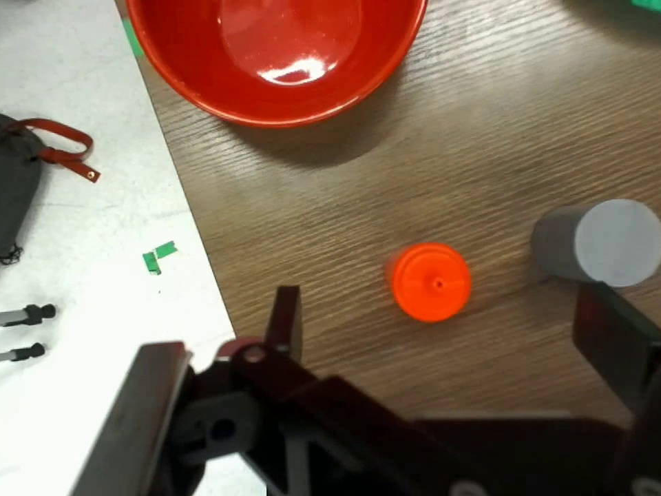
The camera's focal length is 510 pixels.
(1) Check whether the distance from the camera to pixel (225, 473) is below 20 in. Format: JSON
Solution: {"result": false}
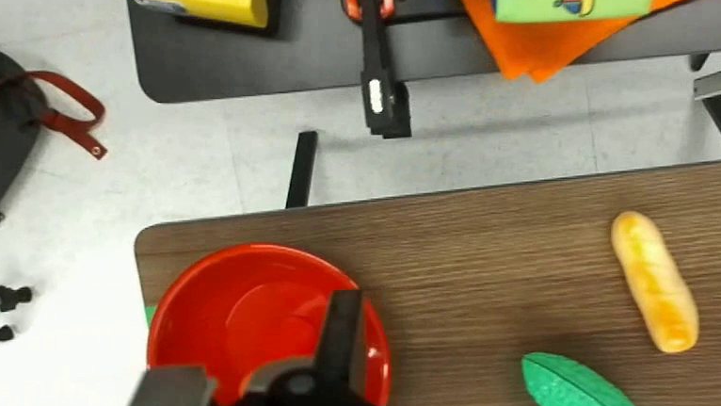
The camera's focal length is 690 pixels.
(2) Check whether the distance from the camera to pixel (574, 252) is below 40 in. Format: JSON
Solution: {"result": true}
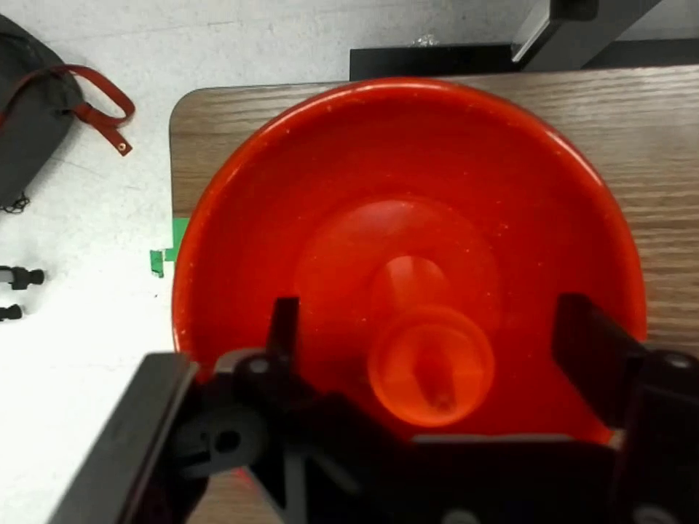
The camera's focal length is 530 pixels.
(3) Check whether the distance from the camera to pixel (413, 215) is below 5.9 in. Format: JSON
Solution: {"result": false}
